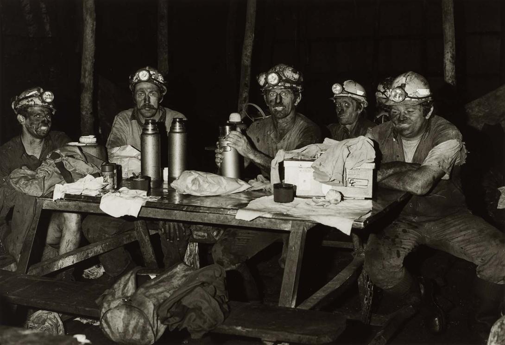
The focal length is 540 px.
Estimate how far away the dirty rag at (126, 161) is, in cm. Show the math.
Opposite edges: (124, 145), (124, 178)
True span ≈ 28.3 cm
Apparent span = 178 - 145 = 33 px
Distance = focal length × true span / apparent span = 540 × 28.3 / 33 = 463.1 cm
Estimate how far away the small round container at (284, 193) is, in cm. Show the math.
Opposite edges: (273, 192), (295, 192)
True span ≈ 14.8 cm
Apparent span = 295 - 273 = 22 px
Distance = focal length × true span / apparent span = 540 × 14.8 / 22 = 363.3 cm
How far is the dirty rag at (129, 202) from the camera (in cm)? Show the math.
Opposite edges: (99, 206), (159, 197)
True span ≈ 40.5 cm
Apparent span = √((159 - 99)² + (206 - 197)²) = 61 px
Distance = focal length × true span / apparent span = 540 × 40.5 / 61 = 358.5 cm
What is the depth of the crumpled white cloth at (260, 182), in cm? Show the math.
Opposite edges: (248, 183), (271, 183)
True span ≈ 17.5 cm
Apparent span = 271 - 248 = 23 px
Distance = focal length × true span / apparent span = 540 × 17.5 / 23 = 410.9 cm
